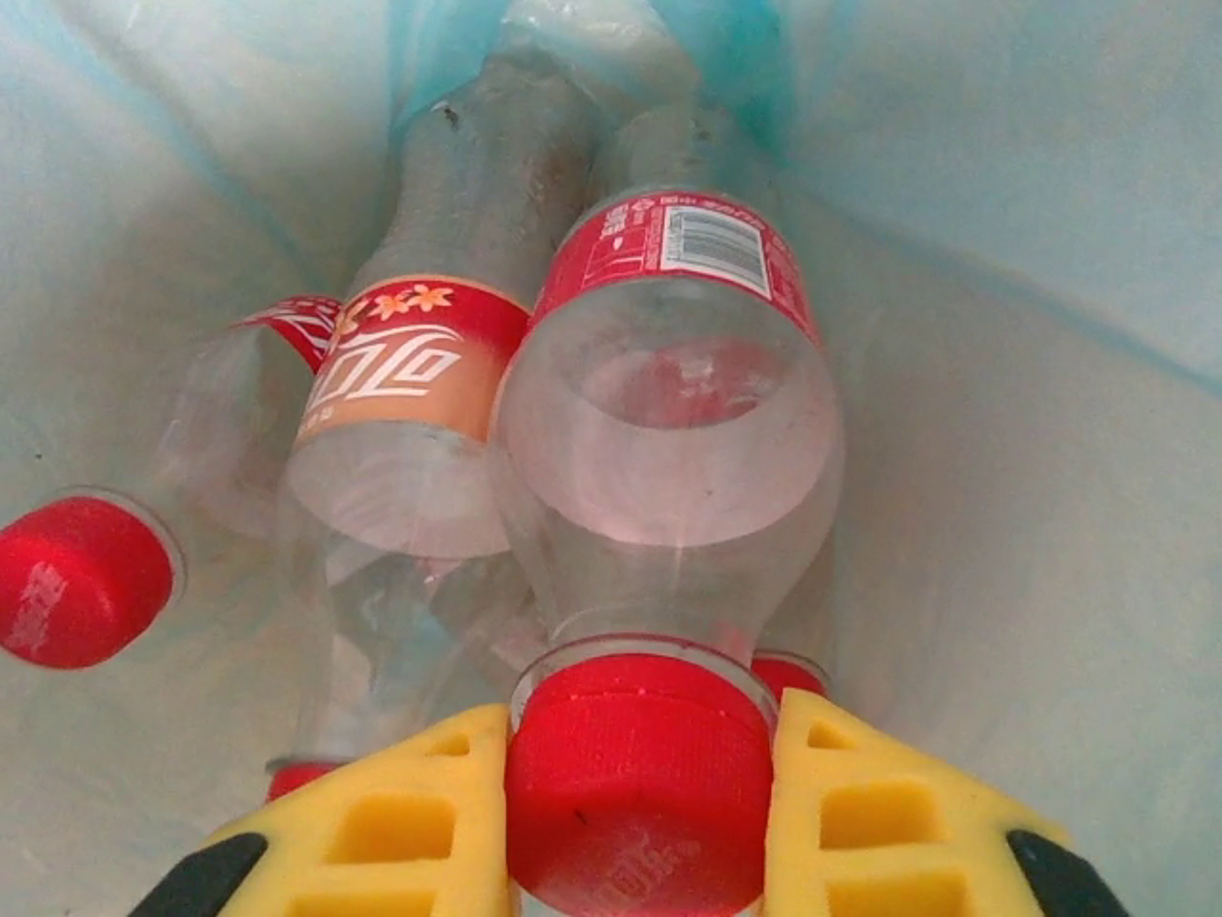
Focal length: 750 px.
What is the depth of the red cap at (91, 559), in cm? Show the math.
Real span ≈ 3.3 cm
Edges: (91, 490), (91, 665)
Apparent span = 665 - 490 = 175 px
Depth = focal length * real span / apparent span = 750 * 3.3 / 175 = 14.1 cm
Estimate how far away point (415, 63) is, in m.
0.229
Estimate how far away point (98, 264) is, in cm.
20.0
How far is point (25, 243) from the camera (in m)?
0.181
